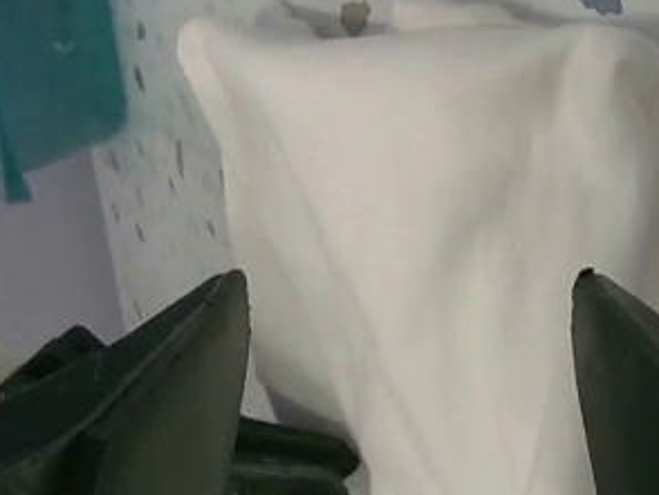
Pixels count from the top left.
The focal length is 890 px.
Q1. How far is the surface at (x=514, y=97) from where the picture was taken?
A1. ~170 mm

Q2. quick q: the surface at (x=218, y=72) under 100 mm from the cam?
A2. No

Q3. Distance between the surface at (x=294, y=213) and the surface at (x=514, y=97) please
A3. ~117 mm

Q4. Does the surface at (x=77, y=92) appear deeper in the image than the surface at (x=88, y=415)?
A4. Yes

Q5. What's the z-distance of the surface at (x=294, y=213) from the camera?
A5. ~275 mm

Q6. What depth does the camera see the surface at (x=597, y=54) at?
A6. ~154 mm

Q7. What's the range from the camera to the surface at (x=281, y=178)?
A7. ~273 mm

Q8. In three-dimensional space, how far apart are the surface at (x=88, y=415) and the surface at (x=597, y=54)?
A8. ~110 mm

